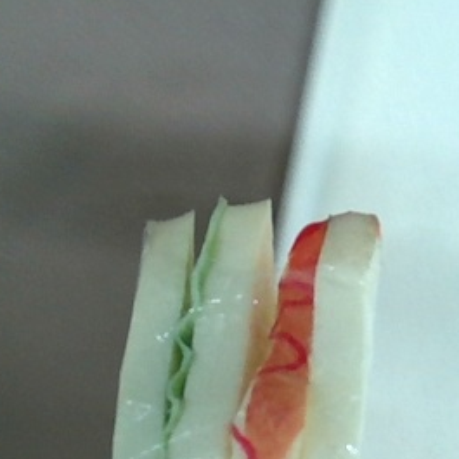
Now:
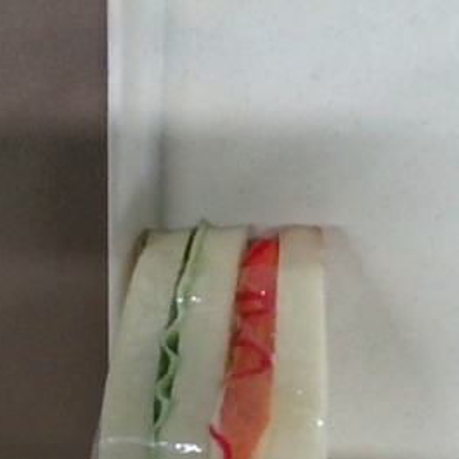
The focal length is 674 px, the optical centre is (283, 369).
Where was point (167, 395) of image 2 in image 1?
moved
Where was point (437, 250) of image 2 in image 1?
out of view
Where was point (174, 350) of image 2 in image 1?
moved
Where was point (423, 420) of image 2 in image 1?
out of view
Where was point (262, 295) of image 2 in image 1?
moved
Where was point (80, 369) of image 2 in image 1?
hidden
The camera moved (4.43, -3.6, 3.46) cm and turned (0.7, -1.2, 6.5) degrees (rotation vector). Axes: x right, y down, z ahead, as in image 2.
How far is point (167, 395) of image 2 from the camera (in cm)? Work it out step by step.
Match in image 1: it moved, so can't triangulate
Depth ≈ 15.3 cm
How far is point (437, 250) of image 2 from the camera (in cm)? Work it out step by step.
Match in image 1: out of view, so can't triangulate
Depth ≈ 17.8 cm
